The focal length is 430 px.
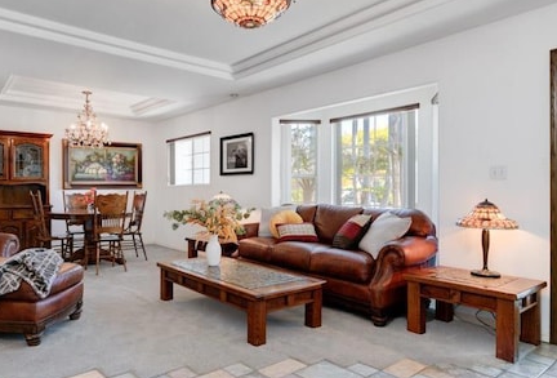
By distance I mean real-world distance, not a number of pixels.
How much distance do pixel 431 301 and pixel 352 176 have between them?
1.91m

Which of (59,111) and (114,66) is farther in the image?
(59,111)

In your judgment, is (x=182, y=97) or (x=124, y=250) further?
(x=124, y=250)

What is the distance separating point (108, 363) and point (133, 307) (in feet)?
4.04

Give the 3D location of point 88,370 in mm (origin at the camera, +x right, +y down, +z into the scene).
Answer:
(-1151, 1100, 2465)

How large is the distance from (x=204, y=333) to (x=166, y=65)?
9.59ft

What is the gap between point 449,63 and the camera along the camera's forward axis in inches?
155

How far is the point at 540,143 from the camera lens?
11.1 ft

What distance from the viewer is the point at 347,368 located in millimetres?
2652

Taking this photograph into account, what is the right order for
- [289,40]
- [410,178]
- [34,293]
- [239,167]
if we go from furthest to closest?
1. [239,167]
2. [410,178]
3. [289,40]
4. [34,293]

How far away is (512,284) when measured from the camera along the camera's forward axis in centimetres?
311

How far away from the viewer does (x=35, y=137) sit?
641cm

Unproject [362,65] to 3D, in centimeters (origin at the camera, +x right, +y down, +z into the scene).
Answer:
(88, -131, 468)

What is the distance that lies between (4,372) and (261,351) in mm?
1590

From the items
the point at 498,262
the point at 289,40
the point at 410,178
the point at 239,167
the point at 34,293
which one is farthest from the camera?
the point at 239,167

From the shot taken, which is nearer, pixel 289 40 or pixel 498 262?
pixel 498 262

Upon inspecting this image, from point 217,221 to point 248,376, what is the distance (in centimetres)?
159

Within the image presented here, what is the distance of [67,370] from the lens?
2.45 m

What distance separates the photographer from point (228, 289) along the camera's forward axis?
3.19 m

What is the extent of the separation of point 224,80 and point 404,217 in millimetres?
2686

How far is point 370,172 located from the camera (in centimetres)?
550

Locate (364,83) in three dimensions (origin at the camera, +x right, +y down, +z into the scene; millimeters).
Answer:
(890, -1114, 4668)

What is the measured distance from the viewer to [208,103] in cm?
662
